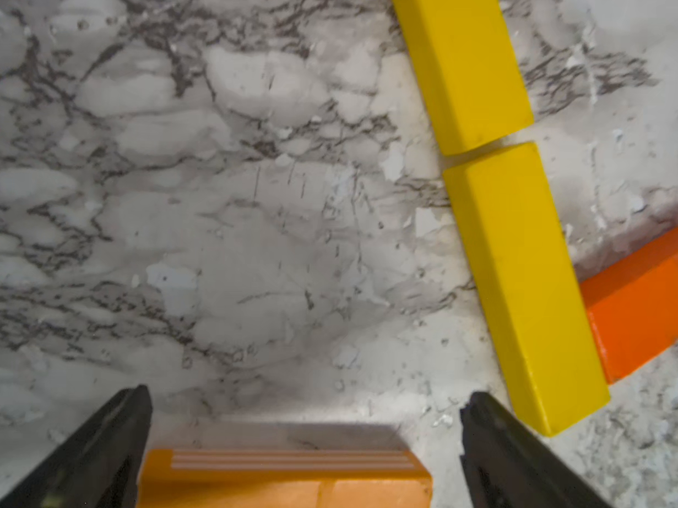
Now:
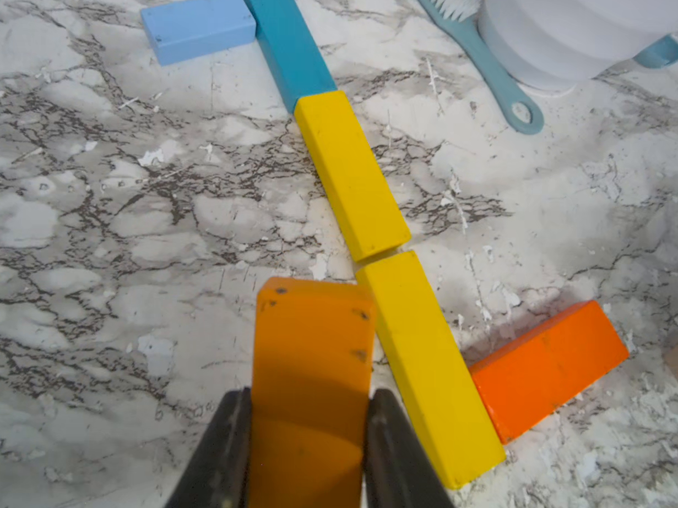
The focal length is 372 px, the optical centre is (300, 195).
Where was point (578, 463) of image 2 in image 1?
[668, 386]
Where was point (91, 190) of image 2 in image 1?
[33, 35]
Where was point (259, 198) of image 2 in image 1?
[306, 53]
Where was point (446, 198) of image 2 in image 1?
[574, 56]
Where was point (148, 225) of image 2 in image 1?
[138, 97]
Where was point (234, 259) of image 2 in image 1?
[273, 152]
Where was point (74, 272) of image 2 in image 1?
[33, 174]
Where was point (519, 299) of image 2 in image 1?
[643, 202]
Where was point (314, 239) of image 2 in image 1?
[387, 121]
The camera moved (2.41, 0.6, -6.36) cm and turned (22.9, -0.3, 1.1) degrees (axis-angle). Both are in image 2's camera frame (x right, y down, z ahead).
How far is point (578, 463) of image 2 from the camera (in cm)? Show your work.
In image 1: (668, 386)
Lens distortion: small, but non-square pixels can throw off triangulation
Depth ≈ 17.8 cm
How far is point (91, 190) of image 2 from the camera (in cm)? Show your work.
In image 1: (33, 35)
Lens distortion: small, but non-square pixels can throw off triangulation
Depth ≈ 18.0 cm
